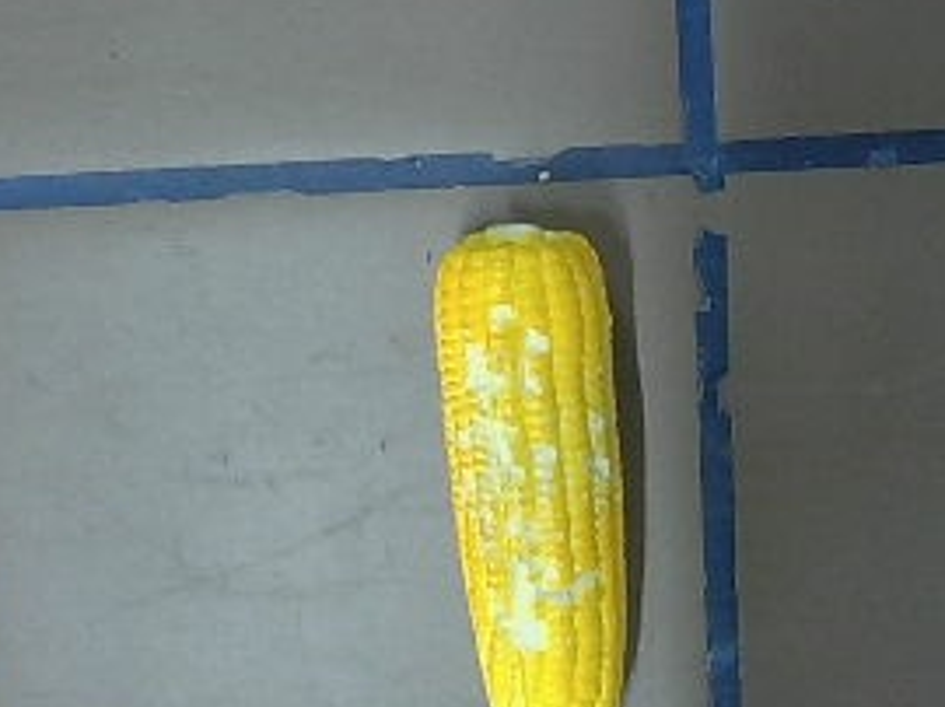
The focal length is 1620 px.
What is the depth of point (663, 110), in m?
0.478
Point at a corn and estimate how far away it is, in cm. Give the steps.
Pixel: (519, 306)
Edge pixels: (460, 534), (620, 523)
Apparent size = sqrt((620 - 460)^2 + (534 - 523)^2) = 160 px
Physical size ≈ 4.6 cm
Distance from the camera = focal length * physical size / apparent size = 1620 * 4.6 / 160 = 46.6 cm
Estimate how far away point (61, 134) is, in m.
0.481
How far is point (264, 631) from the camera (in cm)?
50.8
